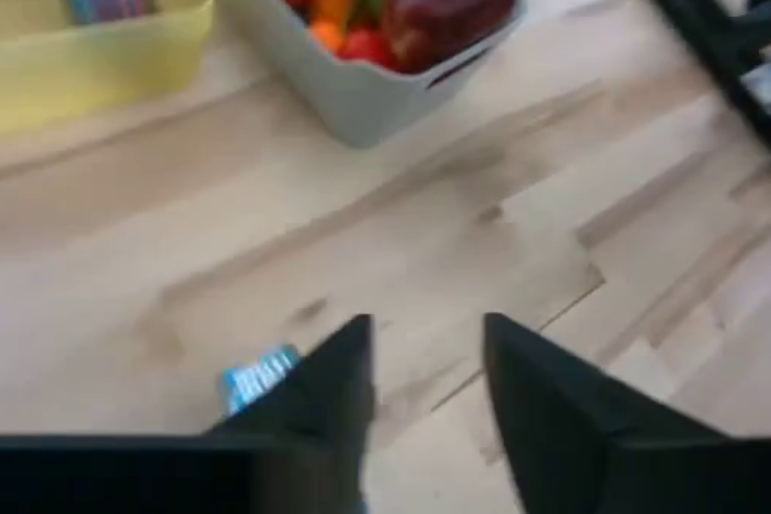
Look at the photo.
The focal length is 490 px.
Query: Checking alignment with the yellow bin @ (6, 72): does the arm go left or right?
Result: Left.
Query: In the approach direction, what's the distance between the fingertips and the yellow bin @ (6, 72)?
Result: 0.145m.
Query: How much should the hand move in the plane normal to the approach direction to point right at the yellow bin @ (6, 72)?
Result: Left by 0.189m and up by 0.054m.
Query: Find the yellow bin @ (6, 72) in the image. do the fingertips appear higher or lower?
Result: Lower.
